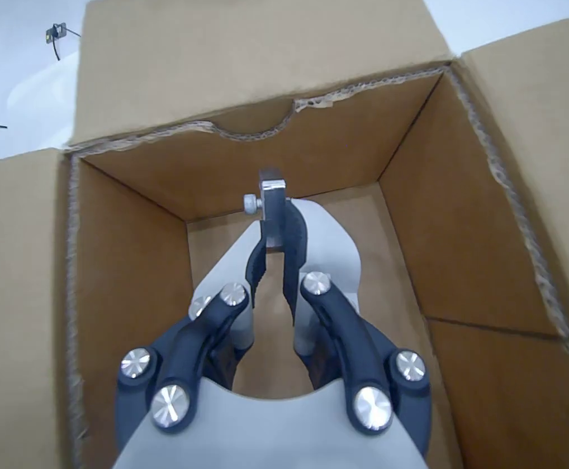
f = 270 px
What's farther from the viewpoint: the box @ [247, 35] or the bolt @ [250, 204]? The box sits farther back.
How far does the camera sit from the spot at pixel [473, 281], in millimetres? Roughly 157 millimetres.
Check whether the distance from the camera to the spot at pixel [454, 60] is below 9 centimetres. no
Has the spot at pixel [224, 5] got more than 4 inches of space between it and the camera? yes
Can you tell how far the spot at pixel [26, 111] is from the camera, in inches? Estimated at 15 inches.
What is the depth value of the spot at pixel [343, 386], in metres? Looks like 0.06 metres.
